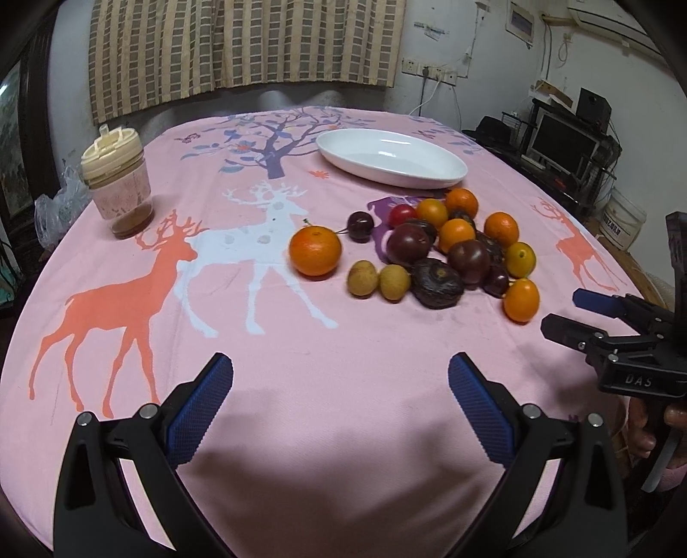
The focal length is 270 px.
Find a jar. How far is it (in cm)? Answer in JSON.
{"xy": [129, 213], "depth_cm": 22.9}
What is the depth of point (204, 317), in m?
0.178
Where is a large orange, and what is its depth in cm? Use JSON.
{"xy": [313, 247], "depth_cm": 20.1}
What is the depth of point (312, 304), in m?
0.198
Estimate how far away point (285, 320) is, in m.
0.185
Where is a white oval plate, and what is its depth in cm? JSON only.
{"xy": [387, 157], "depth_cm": 43.5}
